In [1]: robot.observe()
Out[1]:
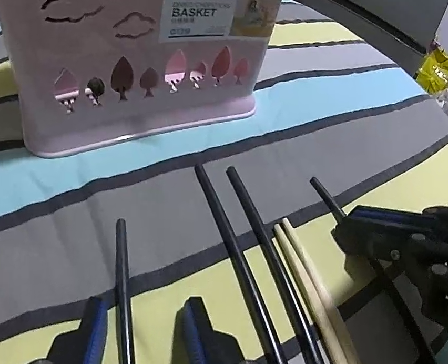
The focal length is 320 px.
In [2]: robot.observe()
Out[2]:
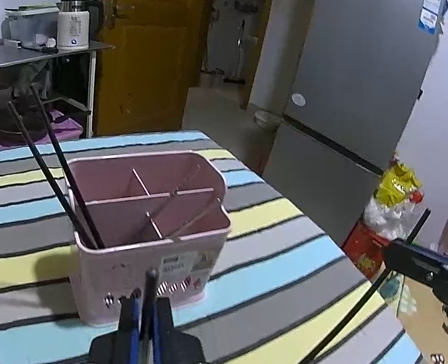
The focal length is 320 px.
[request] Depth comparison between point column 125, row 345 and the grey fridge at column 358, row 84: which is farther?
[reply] The grey fridge at column 358, row 84
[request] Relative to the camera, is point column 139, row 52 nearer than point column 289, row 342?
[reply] No
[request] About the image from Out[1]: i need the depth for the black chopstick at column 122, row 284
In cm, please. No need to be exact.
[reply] Around 12 centimetres
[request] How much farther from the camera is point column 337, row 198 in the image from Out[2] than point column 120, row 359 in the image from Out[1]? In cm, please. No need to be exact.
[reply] 121 centimetres
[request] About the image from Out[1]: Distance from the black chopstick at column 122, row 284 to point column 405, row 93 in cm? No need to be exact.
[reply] Around 32 centimetres
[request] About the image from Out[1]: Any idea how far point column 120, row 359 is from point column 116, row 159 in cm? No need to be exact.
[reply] Around 10 centimetres
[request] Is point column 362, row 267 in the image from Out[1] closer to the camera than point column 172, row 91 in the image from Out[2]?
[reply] Yes
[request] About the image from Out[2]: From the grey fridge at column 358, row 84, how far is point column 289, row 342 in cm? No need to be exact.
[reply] Around 107 centimetres
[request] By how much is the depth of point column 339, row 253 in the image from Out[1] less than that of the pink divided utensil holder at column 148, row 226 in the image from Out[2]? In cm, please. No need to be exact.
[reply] 14 centimetres
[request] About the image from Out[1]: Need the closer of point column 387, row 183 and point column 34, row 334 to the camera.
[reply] Point column 34, row 334
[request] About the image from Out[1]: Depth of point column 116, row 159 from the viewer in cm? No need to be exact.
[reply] Around 16 centimetres
